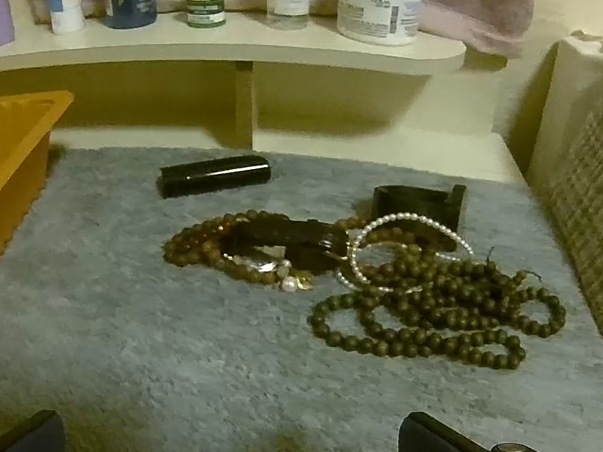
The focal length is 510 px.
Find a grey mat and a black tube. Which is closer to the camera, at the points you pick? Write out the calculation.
Grey mat: pixel (206, 368), depth ≈ 25.7 cm
Black tube: pixel (216, 176), depth ≈ 35.5 cm
Depths: 25.7 < 35.5
Closer to the camera: grey mat
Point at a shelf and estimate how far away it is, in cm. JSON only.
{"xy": [178, 54], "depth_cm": 33.8}
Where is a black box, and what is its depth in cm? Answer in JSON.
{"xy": [420, 202], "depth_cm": 29.7}
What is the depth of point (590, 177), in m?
0.288
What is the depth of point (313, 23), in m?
0.360
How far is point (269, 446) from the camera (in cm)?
22.6
